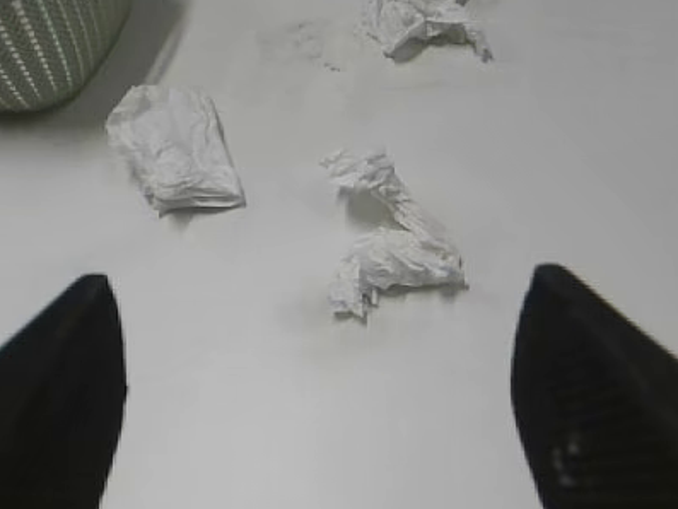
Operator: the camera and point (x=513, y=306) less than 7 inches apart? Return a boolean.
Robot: False
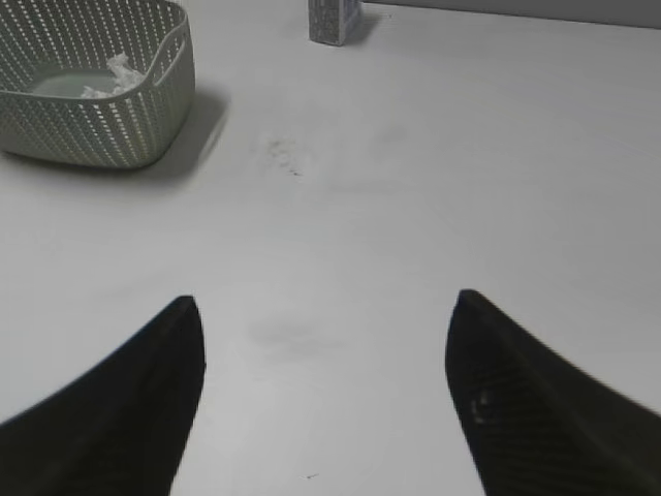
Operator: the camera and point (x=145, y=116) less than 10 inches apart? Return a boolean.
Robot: False
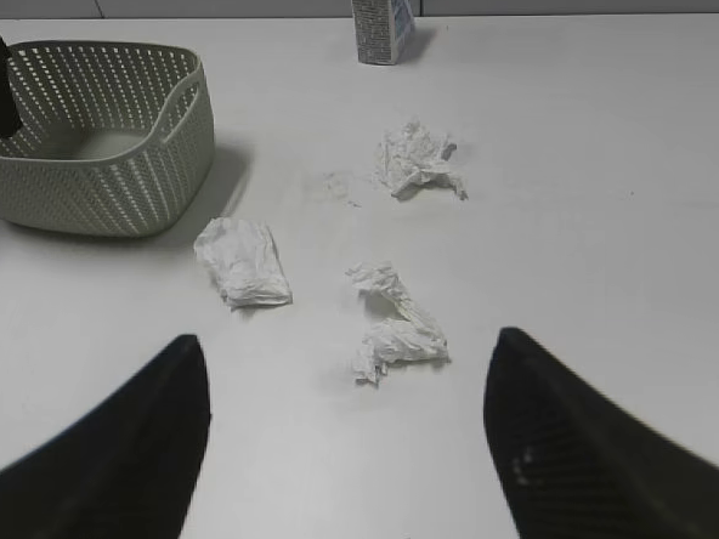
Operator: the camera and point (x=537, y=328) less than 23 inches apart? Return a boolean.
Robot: True
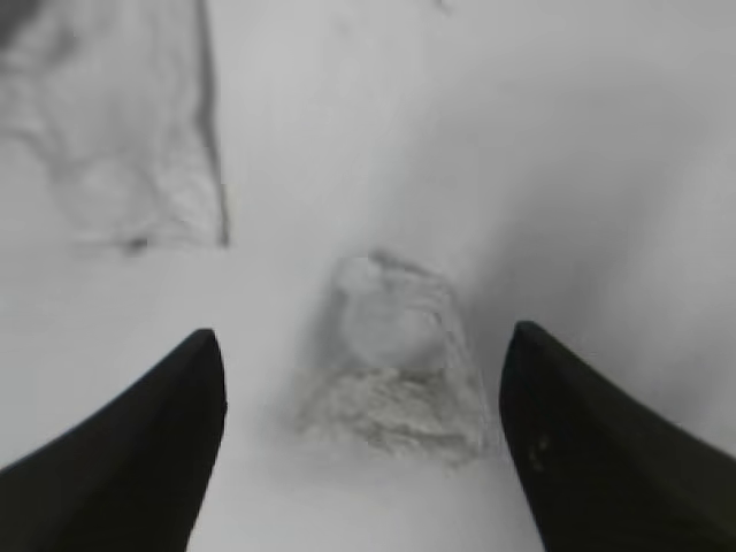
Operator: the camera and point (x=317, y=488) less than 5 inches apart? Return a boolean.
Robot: False
